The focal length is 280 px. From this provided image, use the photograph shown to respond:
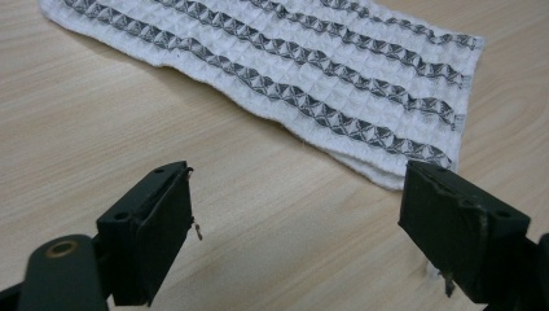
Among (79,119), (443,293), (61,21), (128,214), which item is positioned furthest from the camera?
(61,21)

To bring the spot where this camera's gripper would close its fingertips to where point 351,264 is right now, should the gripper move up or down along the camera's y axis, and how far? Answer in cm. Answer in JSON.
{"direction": "down", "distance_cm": 4.1}

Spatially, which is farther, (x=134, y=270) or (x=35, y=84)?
(x=35, y=84)

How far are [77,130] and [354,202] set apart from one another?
146 millimetres

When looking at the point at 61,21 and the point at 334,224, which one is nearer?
the point at 334,224

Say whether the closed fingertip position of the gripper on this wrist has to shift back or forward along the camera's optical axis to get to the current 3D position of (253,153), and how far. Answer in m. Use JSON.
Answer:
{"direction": "forward", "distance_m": 0.032}

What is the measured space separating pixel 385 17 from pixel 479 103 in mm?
87

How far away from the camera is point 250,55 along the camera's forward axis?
0.18 meters

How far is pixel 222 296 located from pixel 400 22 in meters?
0.21

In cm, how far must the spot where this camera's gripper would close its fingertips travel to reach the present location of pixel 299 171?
3.0

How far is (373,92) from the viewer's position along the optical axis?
0.17 meters

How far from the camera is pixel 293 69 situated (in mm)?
170

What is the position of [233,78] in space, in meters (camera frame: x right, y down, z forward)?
(-0.024, -0.045, 0.163)

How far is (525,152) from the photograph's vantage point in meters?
0.16

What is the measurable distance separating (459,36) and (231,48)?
0.16 metres

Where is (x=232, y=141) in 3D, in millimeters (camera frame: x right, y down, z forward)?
(-22, -7, 148)

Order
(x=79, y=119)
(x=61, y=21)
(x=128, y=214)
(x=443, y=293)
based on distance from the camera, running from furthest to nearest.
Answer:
(x=61, y=21) → (x=79, y=119) → (x=443, y=293) → (x=128, y=214)

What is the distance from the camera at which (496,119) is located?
6.80 inches

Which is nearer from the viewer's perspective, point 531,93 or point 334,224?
point 334,224

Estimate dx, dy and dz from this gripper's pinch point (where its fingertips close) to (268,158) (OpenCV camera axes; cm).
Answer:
(-1.3, -0.6, 3.2)

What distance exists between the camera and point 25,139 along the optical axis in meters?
0.14

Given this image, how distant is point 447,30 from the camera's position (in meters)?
0.20

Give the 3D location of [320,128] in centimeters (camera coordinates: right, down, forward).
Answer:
(2.5, -1.4, 15.2)

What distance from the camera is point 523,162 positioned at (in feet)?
0.52

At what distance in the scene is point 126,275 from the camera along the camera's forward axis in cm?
6.5

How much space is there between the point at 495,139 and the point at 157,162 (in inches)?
7.52

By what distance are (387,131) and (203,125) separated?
0.328ft
